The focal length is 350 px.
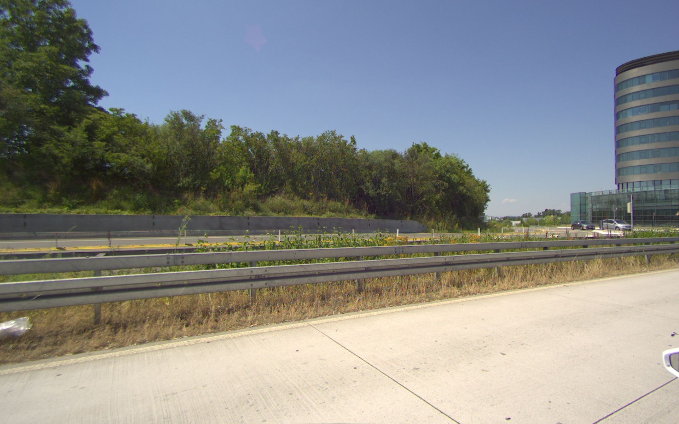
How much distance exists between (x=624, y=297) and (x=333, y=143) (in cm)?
2541

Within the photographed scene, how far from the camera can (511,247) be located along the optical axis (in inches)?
372

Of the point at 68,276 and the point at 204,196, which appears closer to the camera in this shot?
the point at 68,276

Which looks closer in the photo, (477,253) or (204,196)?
(477,253)

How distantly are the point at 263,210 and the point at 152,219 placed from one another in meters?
6.34

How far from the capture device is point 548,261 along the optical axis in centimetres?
970

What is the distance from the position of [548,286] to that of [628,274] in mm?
3695

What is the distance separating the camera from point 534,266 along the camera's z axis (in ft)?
30.3

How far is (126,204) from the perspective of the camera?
18136 millimetres

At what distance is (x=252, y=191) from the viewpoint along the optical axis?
2219cm

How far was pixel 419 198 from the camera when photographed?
36.3 metres

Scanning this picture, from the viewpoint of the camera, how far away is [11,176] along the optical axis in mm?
17028

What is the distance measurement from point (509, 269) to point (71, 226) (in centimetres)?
1832

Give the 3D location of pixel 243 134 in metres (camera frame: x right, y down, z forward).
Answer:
(-7.09, -5.58, 25.12)

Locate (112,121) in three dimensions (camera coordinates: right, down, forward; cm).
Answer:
(-1272, -494, 1929)

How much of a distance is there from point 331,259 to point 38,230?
15596 mm

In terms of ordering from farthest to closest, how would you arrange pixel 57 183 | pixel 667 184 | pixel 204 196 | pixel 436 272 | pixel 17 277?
pixel 667 184 > pixel 204 196 > pixel 57 183 > pixel 436 272 > pixel 17 277

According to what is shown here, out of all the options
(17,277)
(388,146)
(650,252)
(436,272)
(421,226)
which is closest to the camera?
(17,277)

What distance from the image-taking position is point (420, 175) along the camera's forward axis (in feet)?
112

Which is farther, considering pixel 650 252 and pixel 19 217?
pixel 19 217

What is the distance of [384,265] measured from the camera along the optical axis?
6491 mm

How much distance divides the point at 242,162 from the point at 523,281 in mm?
22811

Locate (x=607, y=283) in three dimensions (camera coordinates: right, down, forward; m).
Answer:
(6.02, 1.50, 7.91)
